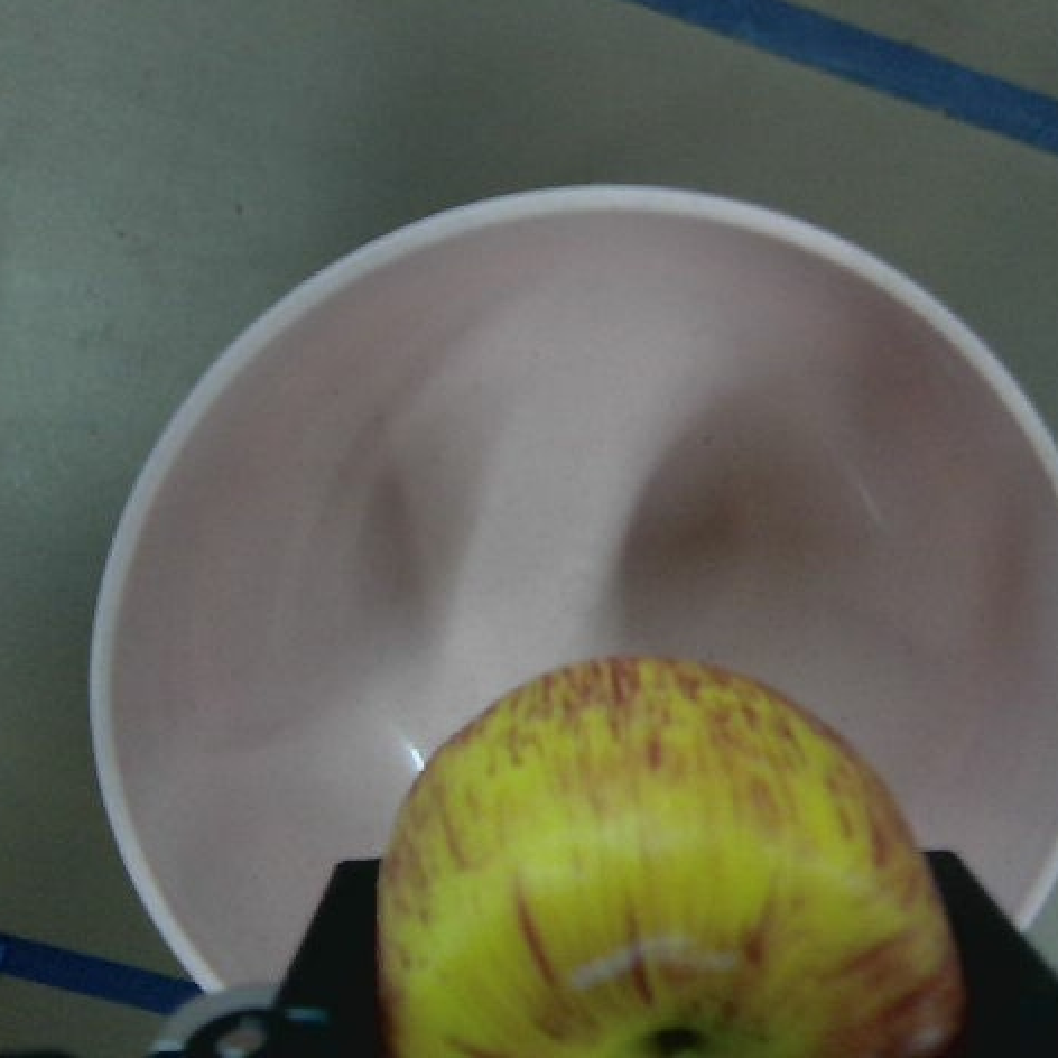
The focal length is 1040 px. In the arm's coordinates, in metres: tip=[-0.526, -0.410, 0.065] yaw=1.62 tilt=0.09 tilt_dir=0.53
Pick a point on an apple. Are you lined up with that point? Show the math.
Apple: at (646, 861)
Going straight down, the gripper lands at: (604, 731)
Gap right in the picture: about -0.004 m
Gap up in the picture: about 0.025 m (measured parallel to the ground, though from here the point appears below the landing spot)
Picture right, in the arm's axes = (cos(yaw), sin(yaw)) = (cos(1.62), sin(1.62)) = (-0.049, 0.999)
Picture up, in the arm's axes = (-sin(yaw), cos(yaw)) = (-0.999, -0.049)
Move = gap right * picture right + gap up * picture up = -0.004 * (-0.049, 0.999) + 0.025 * (-0.999, -0.049) = (-0.025, -0.005) m
Goal = tip + move = (-0.526, -0.410) + (-0.025, -0.005) = (-0.551, -0.415) m
Length of the move = sqrt((-0.025)^2 + (-0.005)^2) = 0.025 m
Lined up (within 0.02 m)? 0.025 >= 0.02, so no
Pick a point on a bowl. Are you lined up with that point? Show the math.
Bowl: at (565, 424)
Going straight down, the gripper lands at: (604, 731)
Gap right in the picture: about -0.008 m
Gap up in the picture: about 0.067 m
Picture right, in the arm's axes = (cos(yaw), sin(yaw)) = (cos(1.62), sin(1.62)) = (-0.049, 0.999)
Picture up, in the arm's axes = (-sin(yaw), cos(yaw)) = (-0.999, -0.049)
Move = gap right * picture right + gap up * picture up = -0.008 * (-0.049, 0.999) + 0.067 * (-0.999, -0.049) = (-0.067, -0.011) m
Goal = tip + move = (-0.526, -0.410) + (-0.067, -0.011) = (-0.593, -0.421) m
Length of the move = sqrt((-0.067)^2 + (-0.011)^2) = 0.068 m
Lined up (within 0.02 m)? 0.068 >= 0.02, so no
